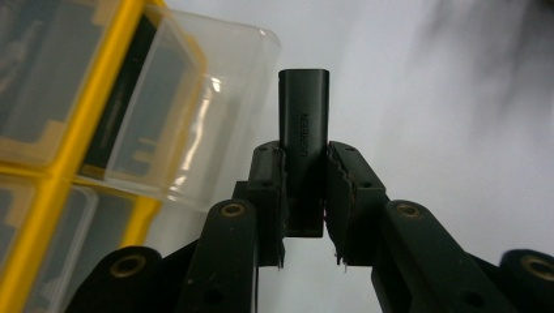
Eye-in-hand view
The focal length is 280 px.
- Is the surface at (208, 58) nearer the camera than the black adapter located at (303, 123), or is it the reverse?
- The black adapter located at (303, 123)
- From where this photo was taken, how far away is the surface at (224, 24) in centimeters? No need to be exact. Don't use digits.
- Eighteen centimetres
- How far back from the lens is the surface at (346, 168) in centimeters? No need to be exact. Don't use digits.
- Eight centimetres
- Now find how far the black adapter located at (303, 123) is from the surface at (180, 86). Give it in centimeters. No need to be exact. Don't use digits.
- Seventeen centimetres
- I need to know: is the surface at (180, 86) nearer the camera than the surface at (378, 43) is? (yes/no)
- Yes
